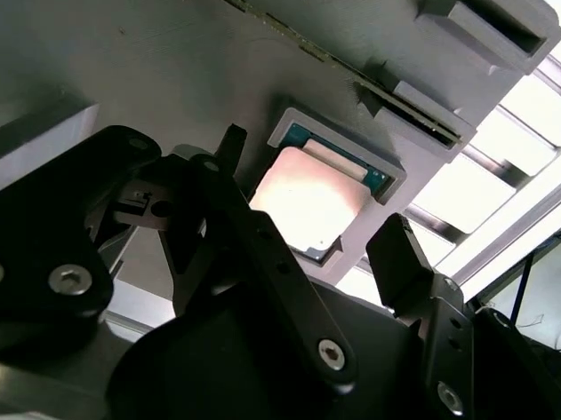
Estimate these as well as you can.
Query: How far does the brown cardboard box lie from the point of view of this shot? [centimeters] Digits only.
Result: not in view
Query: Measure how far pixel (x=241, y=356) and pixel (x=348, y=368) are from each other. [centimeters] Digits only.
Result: 2.0
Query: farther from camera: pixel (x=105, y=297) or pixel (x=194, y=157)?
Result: pixel (x=194, y=157)
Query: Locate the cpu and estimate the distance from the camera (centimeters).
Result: (x=308, y=206), 15.0 centimeters
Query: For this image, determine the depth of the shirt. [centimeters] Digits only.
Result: not visible
